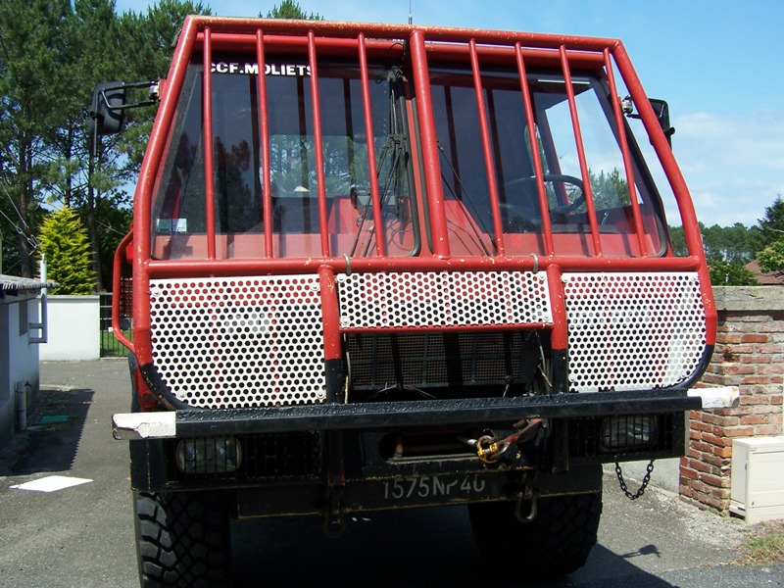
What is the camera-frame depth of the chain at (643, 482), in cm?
353.4
